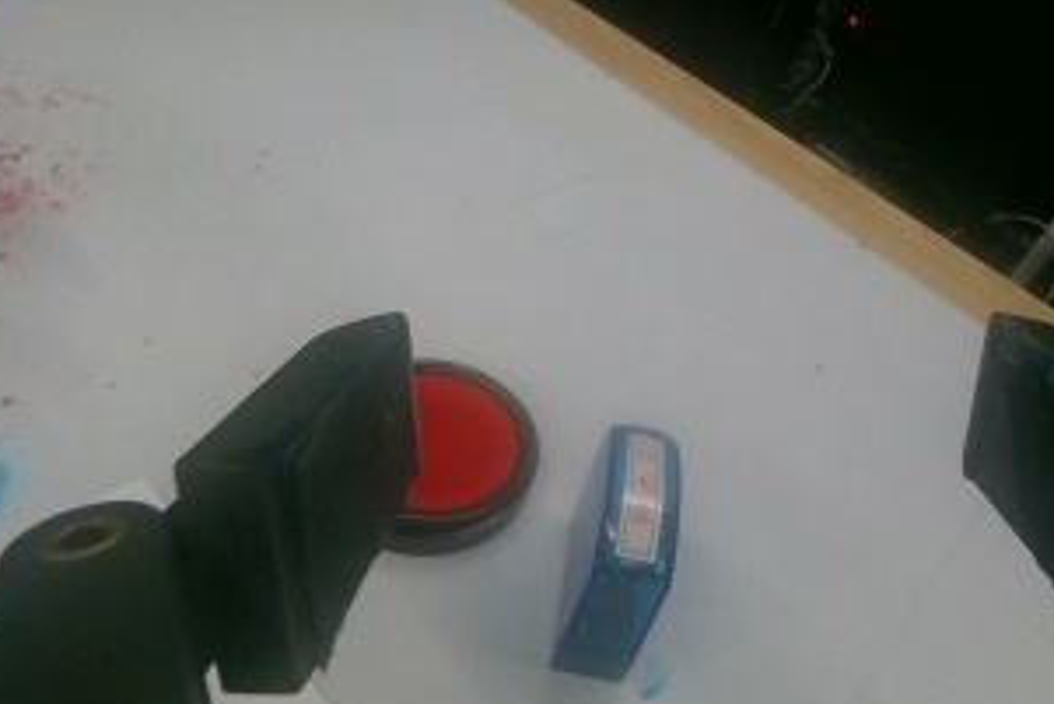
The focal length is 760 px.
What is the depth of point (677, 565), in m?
0.24
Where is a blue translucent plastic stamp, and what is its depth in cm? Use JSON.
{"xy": [625, 520], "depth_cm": 18.5}
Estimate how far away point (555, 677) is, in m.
0.21
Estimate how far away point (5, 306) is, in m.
0.25
